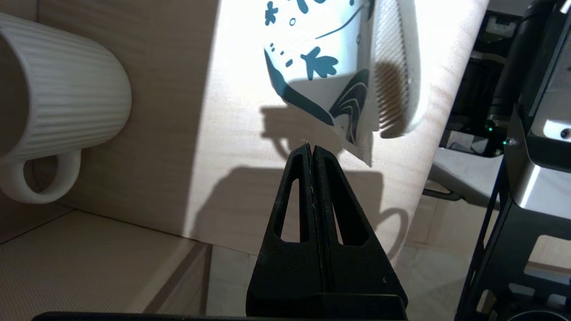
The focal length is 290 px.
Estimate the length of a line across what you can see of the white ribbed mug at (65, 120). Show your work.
Physical size ≈ 12.0 cm
Opposite edges: (65, 32), (65, 193)
Size in the image = 193 - 32 = 161 px
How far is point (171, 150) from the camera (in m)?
0.256
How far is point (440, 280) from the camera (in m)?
1.096
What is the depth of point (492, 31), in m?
0.711
